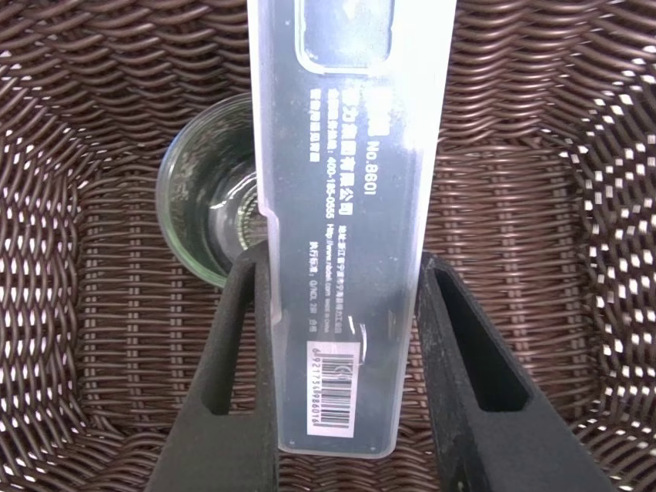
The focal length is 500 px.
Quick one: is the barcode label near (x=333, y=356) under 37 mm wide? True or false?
true
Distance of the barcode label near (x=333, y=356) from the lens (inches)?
about 6.1 in
